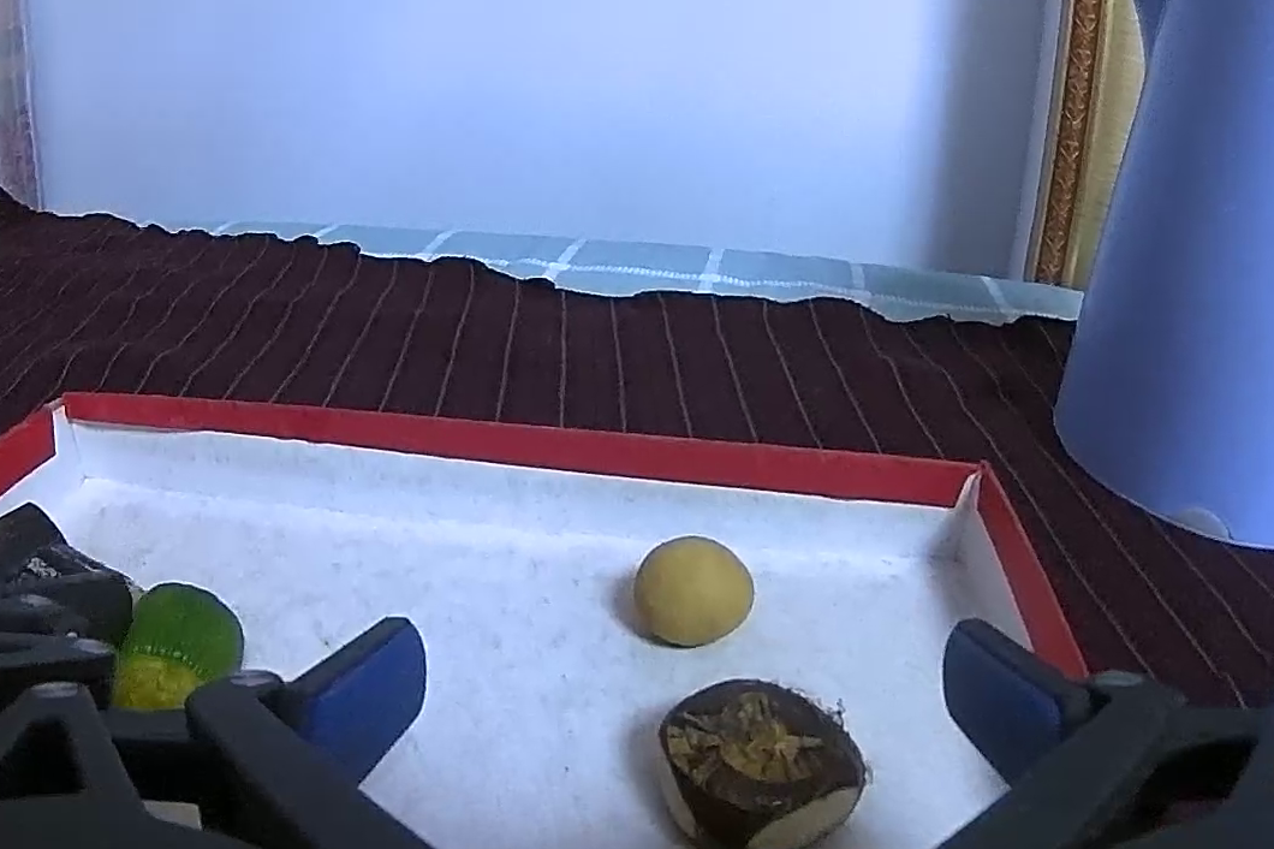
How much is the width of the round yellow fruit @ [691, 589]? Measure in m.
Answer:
Measured across, the round yellow fruit @ [691, 589] comes to 0.03 m.
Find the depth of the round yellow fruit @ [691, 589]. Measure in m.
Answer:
The round yellow fruit @ [691, 589] appears at a camera distance of 0.22 m.
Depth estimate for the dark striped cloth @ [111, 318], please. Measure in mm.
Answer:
The distance from the camera to the dark striped cloth @ [111, 318] is 421 mm.
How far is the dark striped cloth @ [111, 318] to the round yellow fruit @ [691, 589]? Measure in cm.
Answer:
Straight-line distance, the dark striped cloth @ [111, 318] to the round yellow fruit @ [691, 589]: 39 cm.
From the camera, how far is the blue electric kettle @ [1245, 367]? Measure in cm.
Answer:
Seen from the camera, the blue electric kettle @ [1245, 367] lies at a depth of 28 cm.
